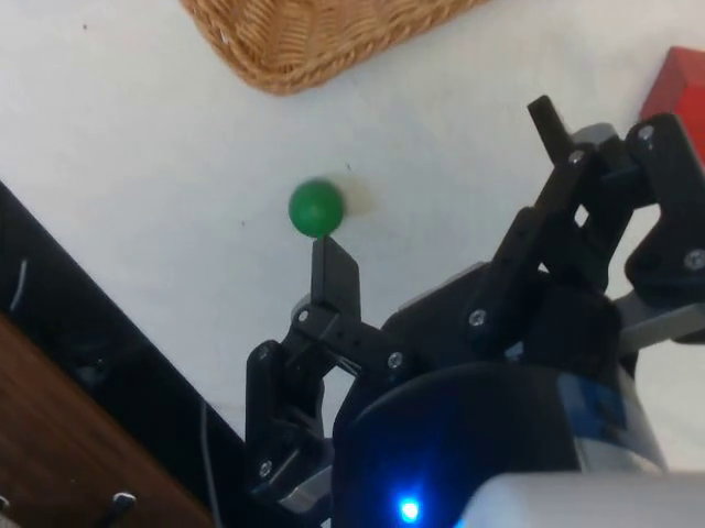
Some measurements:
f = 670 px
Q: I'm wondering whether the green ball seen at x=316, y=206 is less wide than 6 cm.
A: Yes
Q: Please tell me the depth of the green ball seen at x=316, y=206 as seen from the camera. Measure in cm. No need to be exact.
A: 50 cm
